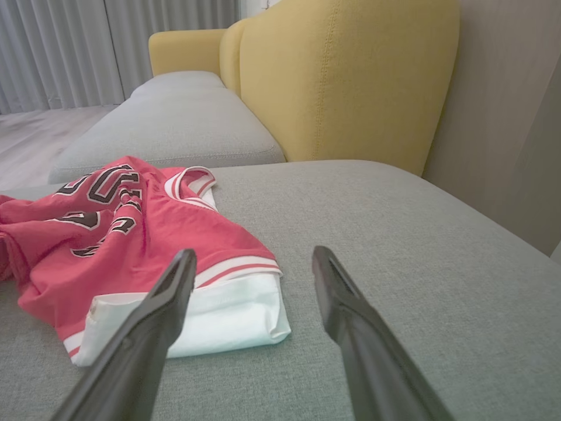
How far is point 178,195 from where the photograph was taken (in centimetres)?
30.6

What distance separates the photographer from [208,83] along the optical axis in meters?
1.759

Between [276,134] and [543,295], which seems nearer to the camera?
[543,295]

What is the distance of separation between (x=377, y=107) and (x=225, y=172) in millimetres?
373

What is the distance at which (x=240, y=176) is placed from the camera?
429mm

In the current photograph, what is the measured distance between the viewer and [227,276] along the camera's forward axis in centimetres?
21.5

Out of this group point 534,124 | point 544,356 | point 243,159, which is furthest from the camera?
point 243,159

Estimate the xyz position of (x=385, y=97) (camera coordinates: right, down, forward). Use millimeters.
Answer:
(211, -227, 626)

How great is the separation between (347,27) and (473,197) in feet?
1.432

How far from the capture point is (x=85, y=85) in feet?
10.478

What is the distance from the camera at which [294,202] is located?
1.176 feet

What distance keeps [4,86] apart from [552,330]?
14.874 feet

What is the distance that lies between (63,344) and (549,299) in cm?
38.5

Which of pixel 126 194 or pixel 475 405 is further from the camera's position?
pixel 126 194

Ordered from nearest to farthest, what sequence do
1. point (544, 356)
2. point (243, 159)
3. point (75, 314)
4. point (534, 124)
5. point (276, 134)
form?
point (75, 314)
point (544, 356)
point (534, 124)
point (243, 159)
point (276, 134)

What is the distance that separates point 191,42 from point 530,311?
2979 mm

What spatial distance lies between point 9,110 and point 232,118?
385.6 centimetres

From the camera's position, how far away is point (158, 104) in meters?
1.037

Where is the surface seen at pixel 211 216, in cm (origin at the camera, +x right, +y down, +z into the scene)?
(-6.4, 0.5, 26.2)

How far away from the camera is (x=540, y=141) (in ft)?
1.838

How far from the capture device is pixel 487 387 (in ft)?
0.601

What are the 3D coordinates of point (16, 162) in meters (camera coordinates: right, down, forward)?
(-1.634, -0.304, 1.613)

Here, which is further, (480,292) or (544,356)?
(480,292)
